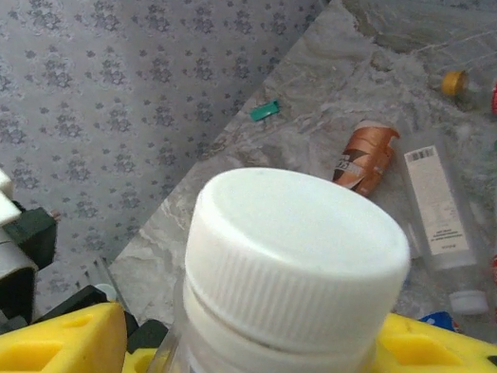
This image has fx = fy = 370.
> Subtracting the camera distance of the orange-labelled bottle at pixel [367, 153] from that of the white cap at pixel [292, 245], is the result negative or positive?
negative
> Flicking between left and right images of a stereo camera here, which would appear to jump less: the orange-labelled bottle at pixel [367, 153] or the white cap at pixel [292, 245]?
the orange-labelled bottle
> Along the camera's left-right direction, which way would the orange-labelled bottle at pixel [367, 153] have to move to get closer to the white cap at pixel [292, 245]: right or left?
left
> After a horizontal flip of the picture, which one should I tell a viewer is the leftmost, the orange-labelled bottle at pixel [367, 153] or the white cap at pixel [292, 245]?
the orange-labelled bottle
